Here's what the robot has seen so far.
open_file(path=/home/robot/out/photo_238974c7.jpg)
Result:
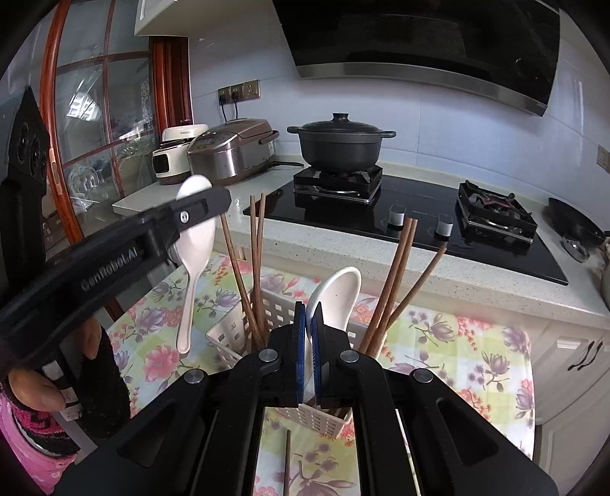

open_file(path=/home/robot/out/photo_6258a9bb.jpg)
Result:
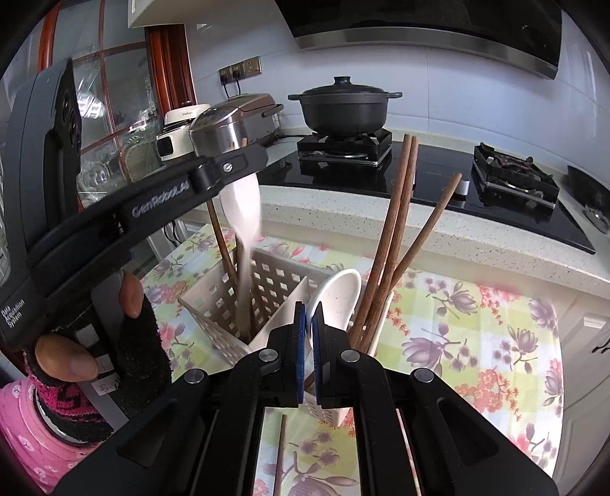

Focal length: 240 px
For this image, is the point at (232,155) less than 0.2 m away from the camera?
Yep.
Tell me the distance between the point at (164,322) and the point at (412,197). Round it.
0.48 m.
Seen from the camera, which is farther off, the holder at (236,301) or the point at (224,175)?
The holder at (236,301).
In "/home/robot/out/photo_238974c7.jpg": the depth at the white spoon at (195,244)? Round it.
0.14 m.
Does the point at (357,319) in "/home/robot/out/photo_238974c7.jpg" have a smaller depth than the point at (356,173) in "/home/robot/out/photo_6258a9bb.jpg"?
Yep.
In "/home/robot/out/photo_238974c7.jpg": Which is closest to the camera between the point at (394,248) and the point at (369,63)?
The point at (394,248).
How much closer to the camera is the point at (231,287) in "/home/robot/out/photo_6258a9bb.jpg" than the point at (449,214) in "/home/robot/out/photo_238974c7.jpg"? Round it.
0.30 m.
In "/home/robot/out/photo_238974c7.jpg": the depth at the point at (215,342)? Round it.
0.20 m.
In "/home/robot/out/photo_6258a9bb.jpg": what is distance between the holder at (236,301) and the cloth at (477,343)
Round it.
0.31 m.
